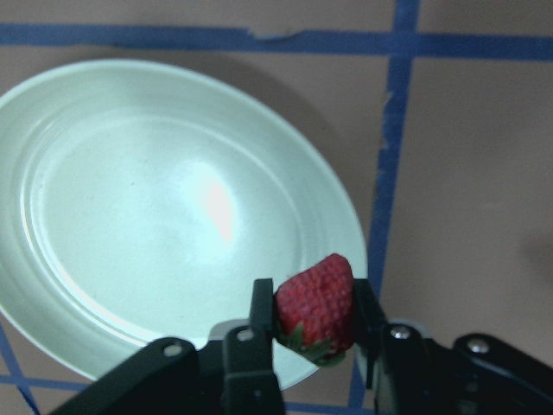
[request] Please tell me the depth of the spot at pixel [82, 222] as seen from the camera. Measure in inches. Tell me briefly.
[reply] The spot at pixel [82, 222] sits about 8.3 inches away.
[request] What is the direct line distance between the spot at pixel [106, 22] and the spot at pixel [315, 139] (inches)? Tell me briefly.
[reply] Roughly 4.0 inches.
[request] Give the 3D distance separating the spot at pixel [82, 222] and the spot at pixel [155, 293]. Measure in inches. Tell me briefly.
[reply] Approximately 2.2 inches.
[request] farther from camera: the spot at pixel [155, 293] or the spot at pixel [315, 139]? Tell me briefly.
[reply] The farther one is the spot at pixel [155, 293].
[request] For the log: distance between the spot at pixel [381, 387] and the spot at pixel [161, 387] (inches)? Tell me briefly.
[reply] My estimate is 2.1 inches.
